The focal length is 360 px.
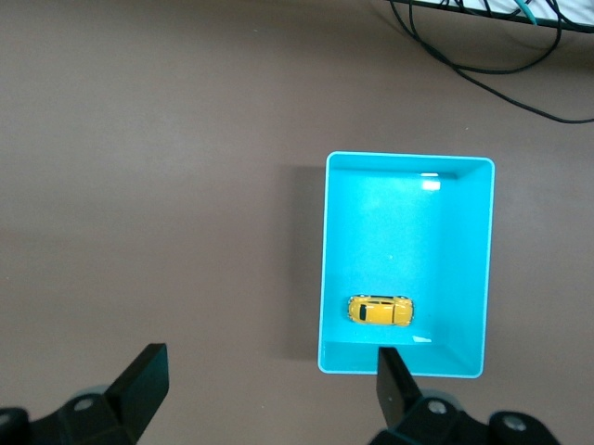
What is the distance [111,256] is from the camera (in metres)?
0.616

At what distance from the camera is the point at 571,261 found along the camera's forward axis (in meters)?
0.615

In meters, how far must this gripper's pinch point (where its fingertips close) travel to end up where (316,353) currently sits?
0.488

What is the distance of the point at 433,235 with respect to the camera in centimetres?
60.6

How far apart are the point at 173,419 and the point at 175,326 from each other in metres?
0.166

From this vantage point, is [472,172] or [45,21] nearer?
[472,172]

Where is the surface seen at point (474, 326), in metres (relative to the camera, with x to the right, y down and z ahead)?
(0.251, 0.147, 0.511)

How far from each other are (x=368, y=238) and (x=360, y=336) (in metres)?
0.168

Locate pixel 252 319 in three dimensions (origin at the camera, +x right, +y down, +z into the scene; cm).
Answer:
(-8.0, 16.4, 61.9)

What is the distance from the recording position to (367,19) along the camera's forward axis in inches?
23.76

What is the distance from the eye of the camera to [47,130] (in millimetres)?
610

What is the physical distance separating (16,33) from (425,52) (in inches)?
27.35

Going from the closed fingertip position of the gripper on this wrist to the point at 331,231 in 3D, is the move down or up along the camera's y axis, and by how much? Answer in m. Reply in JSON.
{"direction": "up", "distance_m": 0.048}

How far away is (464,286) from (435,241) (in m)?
0.096

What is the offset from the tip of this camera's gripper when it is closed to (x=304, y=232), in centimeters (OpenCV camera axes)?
(2.0, -4.6, 45.1)

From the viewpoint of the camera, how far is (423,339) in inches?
24.07

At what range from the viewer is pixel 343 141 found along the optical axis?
609 millimetres

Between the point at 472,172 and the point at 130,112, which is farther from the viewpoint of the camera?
the point at 130,112

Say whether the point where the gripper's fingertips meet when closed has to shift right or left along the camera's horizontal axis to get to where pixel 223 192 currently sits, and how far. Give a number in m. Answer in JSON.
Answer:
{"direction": "left", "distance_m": 0.119}

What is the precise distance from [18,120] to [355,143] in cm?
57.9

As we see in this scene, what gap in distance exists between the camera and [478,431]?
0.330 ft

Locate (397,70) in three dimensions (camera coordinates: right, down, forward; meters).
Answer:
(0.167, -0.260, 0.606)

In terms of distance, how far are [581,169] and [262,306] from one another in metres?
0.597

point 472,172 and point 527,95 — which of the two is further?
point 527,95

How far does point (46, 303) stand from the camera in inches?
24.37
